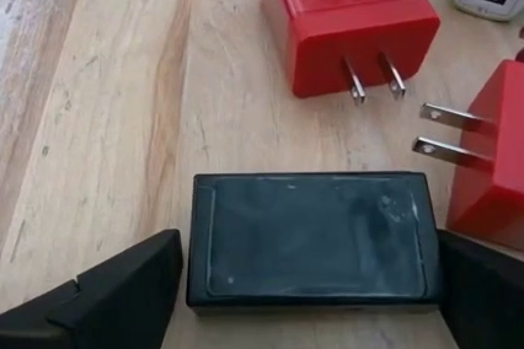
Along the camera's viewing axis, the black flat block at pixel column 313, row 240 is 10 cm out.
